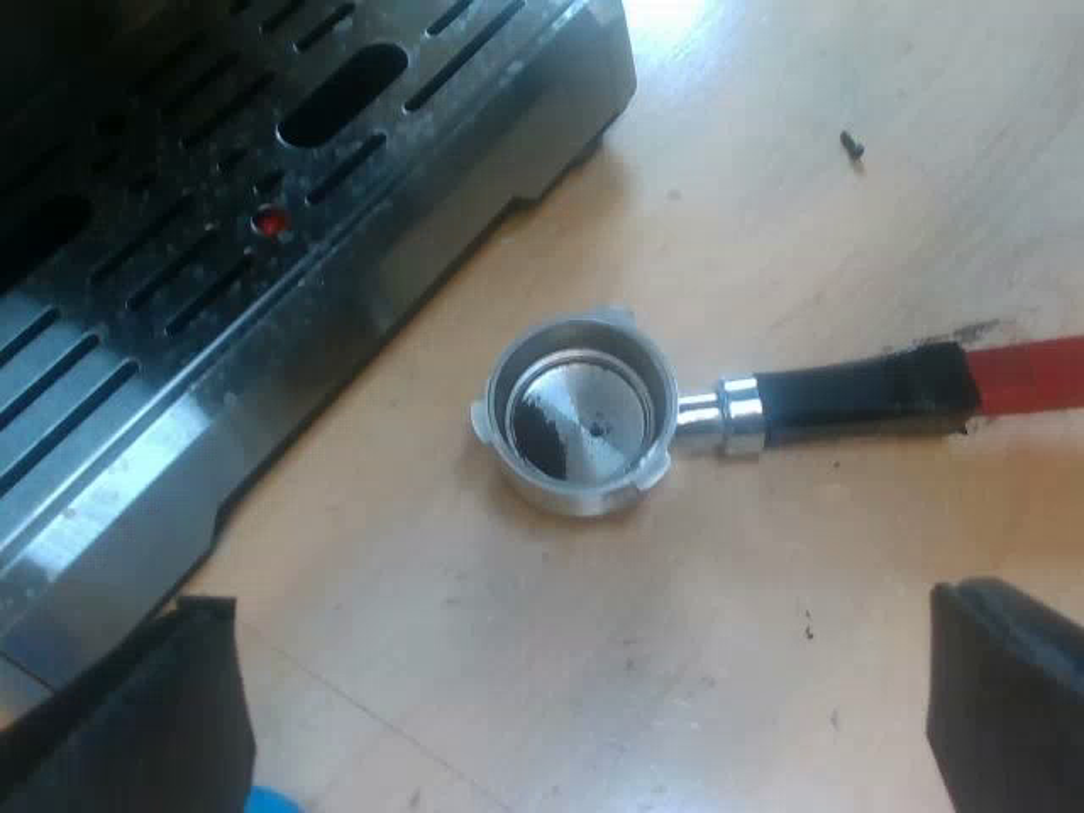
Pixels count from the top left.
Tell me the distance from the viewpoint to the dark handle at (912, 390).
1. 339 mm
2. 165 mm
1. 339 mm
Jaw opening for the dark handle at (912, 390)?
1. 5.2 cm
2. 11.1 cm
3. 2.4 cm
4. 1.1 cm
3. 2.4 cm
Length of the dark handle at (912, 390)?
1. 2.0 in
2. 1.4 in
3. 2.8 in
3. 2.8 in
